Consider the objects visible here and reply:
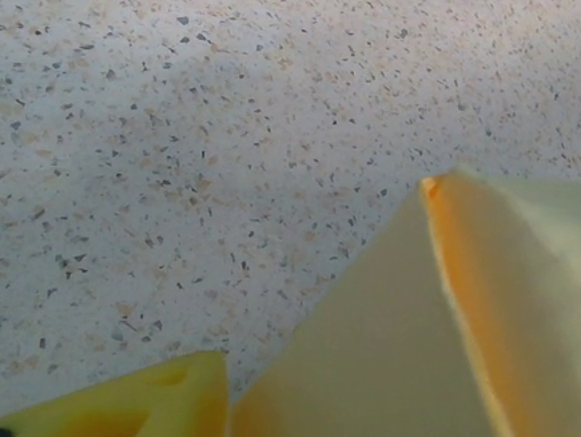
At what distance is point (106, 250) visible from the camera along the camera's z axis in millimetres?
140

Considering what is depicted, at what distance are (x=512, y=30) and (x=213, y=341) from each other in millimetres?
250

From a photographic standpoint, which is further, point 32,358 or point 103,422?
point 32,358

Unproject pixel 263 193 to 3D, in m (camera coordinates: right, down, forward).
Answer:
(-0.009, -0.008, 0.170)

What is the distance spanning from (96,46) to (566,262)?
0.151 metres

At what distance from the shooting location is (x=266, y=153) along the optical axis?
0.177 metres

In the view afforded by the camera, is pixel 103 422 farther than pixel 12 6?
No

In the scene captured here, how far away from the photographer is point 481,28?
10.77 inches

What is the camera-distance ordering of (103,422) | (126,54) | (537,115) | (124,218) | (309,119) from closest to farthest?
(103,422), (124,218), (126,54), (309,119), (537,115)

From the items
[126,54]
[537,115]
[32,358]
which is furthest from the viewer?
[537,115]

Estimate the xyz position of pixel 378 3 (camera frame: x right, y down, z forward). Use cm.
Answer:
(4.2, -10.2, 24.0)

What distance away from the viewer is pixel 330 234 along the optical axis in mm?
175

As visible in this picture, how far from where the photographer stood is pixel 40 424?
0.067 metres

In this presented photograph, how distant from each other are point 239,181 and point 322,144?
3.8 cm

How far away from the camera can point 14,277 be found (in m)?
0.128

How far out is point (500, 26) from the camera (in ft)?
0.931

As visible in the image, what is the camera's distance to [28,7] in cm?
15.9

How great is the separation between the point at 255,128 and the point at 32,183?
0.073 m

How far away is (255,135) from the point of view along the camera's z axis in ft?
0.582

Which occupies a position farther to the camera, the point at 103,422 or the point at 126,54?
the point at 126,54

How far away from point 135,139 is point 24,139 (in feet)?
0.099

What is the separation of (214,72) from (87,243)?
0.076 meters

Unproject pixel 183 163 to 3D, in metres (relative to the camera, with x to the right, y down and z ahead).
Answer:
(-0.033, -0.017, 0.161)
